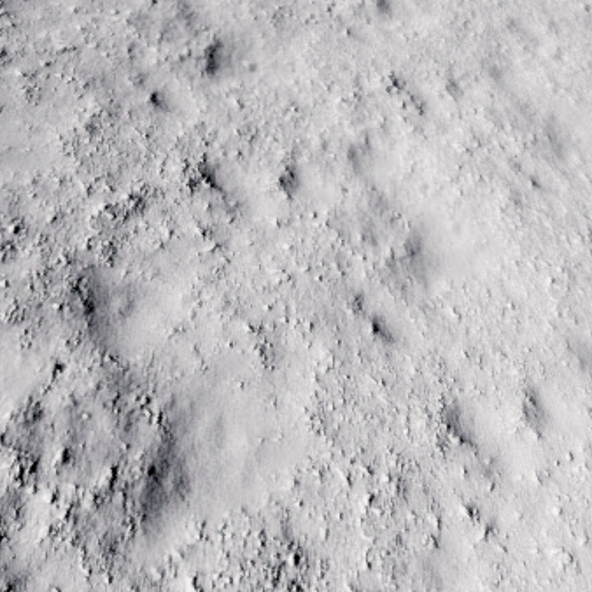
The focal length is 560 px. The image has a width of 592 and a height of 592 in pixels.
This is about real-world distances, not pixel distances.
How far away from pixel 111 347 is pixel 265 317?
1583 millimetres

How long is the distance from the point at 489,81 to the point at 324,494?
7995 mm

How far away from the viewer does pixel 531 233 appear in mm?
8018

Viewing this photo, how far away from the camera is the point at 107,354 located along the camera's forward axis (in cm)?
556

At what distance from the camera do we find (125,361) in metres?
5.57

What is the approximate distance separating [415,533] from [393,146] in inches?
211

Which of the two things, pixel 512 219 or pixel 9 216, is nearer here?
pixel 9 216

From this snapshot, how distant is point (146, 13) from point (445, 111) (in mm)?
4938

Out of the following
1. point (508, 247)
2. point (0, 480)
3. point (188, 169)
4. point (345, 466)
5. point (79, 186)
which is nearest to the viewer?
point (0, 480)

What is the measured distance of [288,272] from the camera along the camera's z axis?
21.7 feet

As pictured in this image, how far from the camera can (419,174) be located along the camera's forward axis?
26.8 ft

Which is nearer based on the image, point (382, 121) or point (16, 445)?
point (16, 445)

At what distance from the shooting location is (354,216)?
7394 mm

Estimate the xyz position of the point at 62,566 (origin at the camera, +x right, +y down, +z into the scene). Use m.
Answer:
(-1.75, 2.03, 4.68)

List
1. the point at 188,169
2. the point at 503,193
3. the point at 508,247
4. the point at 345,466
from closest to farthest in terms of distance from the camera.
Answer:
the point at 345,466
the point at 188,169
the point at 508,247
the point at 503,193

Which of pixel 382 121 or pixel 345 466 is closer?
pixel 345 466

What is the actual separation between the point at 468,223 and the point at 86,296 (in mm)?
5121

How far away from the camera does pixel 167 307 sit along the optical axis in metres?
5.96

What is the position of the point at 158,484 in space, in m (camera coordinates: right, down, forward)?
(-1.15, 1.59, 5.14)

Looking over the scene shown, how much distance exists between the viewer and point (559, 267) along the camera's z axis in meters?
7.79

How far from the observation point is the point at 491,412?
6.40 meters

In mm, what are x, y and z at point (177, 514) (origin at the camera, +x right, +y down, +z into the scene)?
(-972, 1818, 5072)

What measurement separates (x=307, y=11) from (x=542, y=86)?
4.72m
